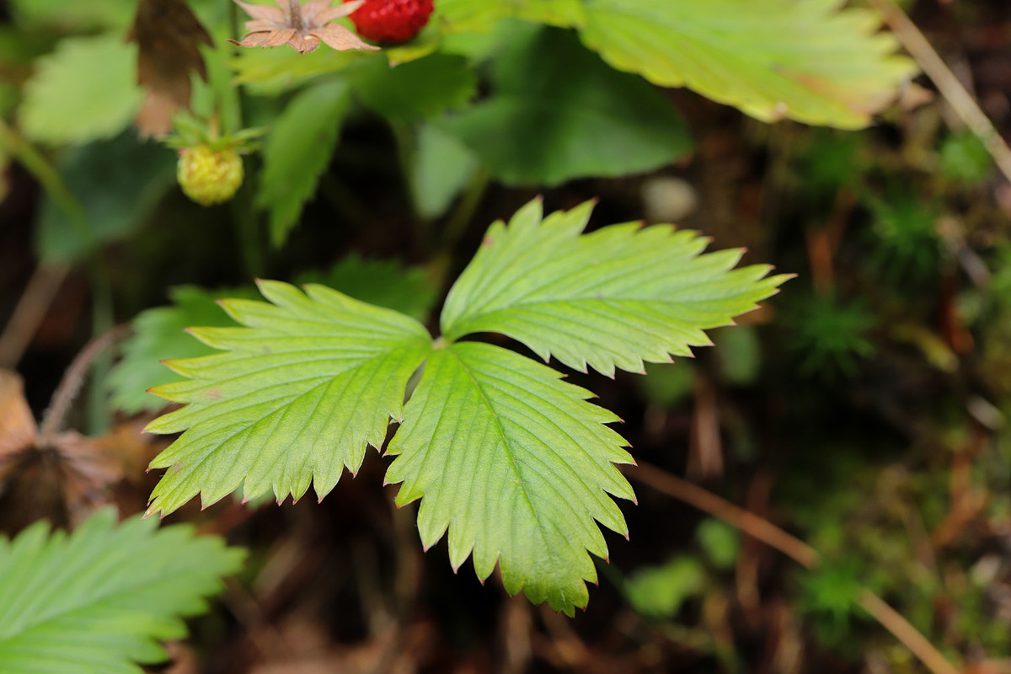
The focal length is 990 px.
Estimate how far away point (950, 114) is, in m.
0.152
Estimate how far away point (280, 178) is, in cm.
12.5
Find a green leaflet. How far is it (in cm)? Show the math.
Position in the image: (600, 289)
Edges: (454, 286), (772, 292)
Size in the image = sqrt((772 - 454)^2 + (292 - 286)^2) = 318 px
Physical size: about 3.5 cm
Distance from the camera = focal length * physical size / size in the image = 990 * 3.5 / 318 = 10.9 cm
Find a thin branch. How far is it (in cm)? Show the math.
Position in the image: (728, 513)
Edges: (628, 469), (817, 560)
Size in the image = sqrt((817 - 628)^2 + (560 - 469)^2) = 210 px
Physical size: about 3.3 cm
Distance from the camera = focal length * physical size / size in the image = 990 * 3.3 / 210 = 15.6 cm
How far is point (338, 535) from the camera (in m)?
0.165
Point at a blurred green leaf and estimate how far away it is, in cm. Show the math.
Position in the image: (567, 116)
Edges: (446, 120), (687, 132)
Size in the image = sqrt((687 - 446)^2 + (132 - 120)^2) = 241 px
Physical size: about 3.3 cm
Distance from the camera = focal length * physical size / size in the image = 990 * 3.3 / 241 = 13.6 cm
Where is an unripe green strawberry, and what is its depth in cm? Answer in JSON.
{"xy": [209, 173], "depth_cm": 11.3}
